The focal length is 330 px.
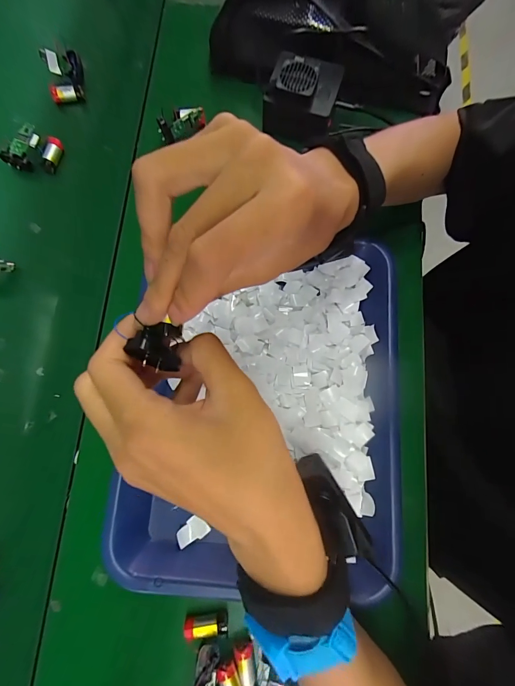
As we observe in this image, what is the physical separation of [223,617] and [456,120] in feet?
1.583

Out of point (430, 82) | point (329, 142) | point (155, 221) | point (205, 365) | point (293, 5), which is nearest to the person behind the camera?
point (155, 221)

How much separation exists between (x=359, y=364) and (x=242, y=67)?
0.388 m

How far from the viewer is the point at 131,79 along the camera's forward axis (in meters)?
0.448

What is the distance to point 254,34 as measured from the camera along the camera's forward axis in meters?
0.392

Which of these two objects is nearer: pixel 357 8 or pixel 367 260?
pixel 367 260

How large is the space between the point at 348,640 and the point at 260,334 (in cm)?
23.9

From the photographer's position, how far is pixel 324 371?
333 mm

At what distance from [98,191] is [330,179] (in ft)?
1.090

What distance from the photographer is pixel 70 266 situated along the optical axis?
388mm

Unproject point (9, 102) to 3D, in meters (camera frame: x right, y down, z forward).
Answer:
(-0.301, -0.291, 0.405)

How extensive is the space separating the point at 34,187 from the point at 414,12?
0.546 meters

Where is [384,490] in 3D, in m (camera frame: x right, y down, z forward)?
(0.114, 0.133, 0.300)

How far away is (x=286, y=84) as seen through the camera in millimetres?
356

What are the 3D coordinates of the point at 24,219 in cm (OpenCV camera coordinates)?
(-26.8, -14.2, 38.5)

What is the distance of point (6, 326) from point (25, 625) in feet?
0.973

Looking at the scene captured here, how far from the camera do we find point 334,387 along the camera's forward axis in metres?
0.324

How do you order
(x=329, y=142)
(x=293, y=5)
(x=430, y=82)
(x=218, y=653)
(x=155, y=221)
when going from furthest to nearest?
(x=430, y=82) → (x=293, y=5) → (x=218, y=653) → (x=329, y=142) → (x=155, y=221)

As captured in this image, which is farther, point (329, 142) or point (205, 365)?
point (329, 142)

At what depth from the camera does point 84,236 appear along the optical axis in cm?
39.8

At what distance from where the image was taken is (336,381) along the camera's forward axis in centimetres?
32.5

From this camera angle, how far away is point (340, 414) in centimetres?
32.2

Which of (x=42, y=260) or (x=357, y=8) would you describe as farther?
(x=357, y=8)
